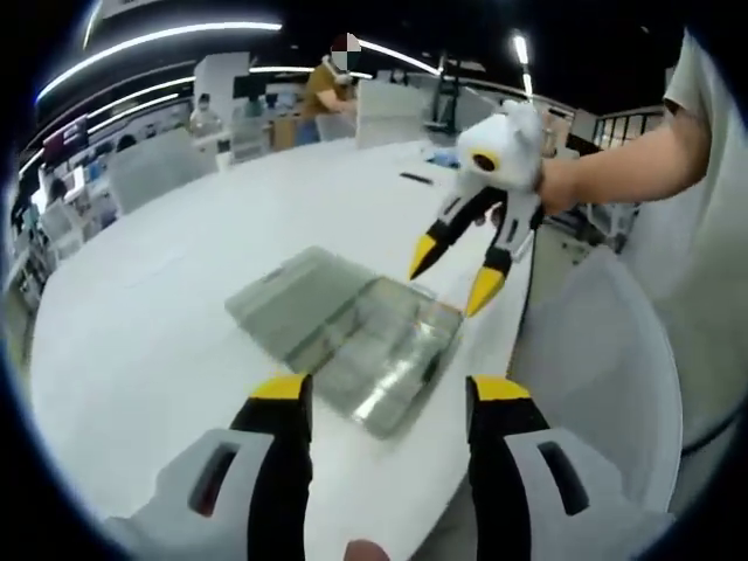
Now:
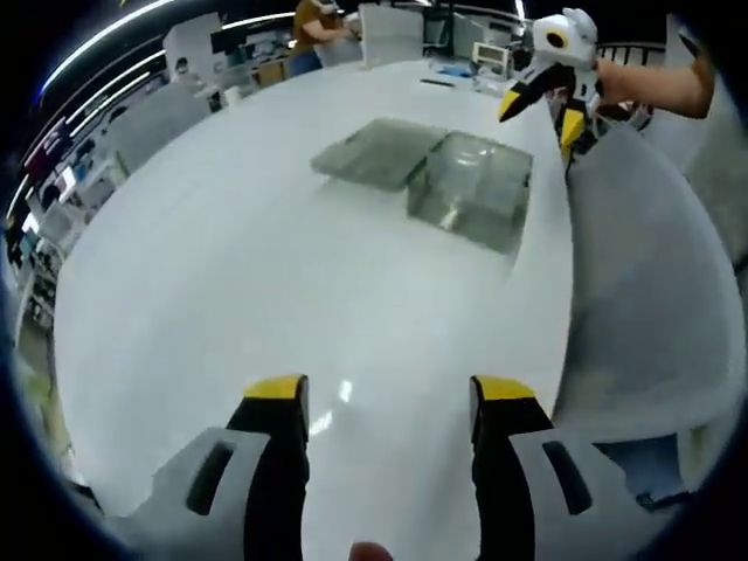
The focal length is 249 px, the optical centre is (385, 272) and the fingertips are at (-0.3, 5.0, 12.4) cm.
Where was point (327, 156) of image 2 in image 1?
[238, 298]
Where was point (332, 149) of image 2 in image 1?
[248, 288]
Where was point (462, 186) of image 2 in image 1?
[369, 353]
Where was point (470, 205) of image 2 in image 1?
[369, 378]
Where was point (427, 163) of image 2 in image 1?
[332, 323]
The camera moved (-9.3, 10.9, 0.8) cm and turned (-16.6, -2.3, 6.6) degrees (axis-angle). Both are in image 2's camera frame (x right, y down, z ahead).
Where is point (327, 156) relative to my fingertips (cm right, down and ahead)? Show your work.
In image 1: (238, 298)
Lens distortion: too large to triangulate
Estimated depth ≈ 27.2 cm
Right of the camera ≈ -6.9 cm
Down from the camera ≈ -14.1 cm
From the fingertips = (right, down, depth) − fingertips = (-6.9, -14.1, 27.2) − (-0.3, 5.0, 12.4) = (-6.6, -19.1, 14.8) cm
Would closing now pinch that exact spot? no
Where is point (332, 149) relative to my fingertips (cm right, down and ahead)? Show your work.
In image 1: (248, 288)
Lens distortion: too large to triangulate
Estimated depth ≈ 27.7 cm
Right of the camera ≈ -6.5 cm
Down from the camera ≈ -15.3 cm
From the fingertips = (right, down, depth) − fingertips = (-6.5, -15.3, 27.7) − (-0.3, 5.0, 12.4) = (-6.2, -20.3, 15.3) cm
Would closing now pinch that exact spot? no
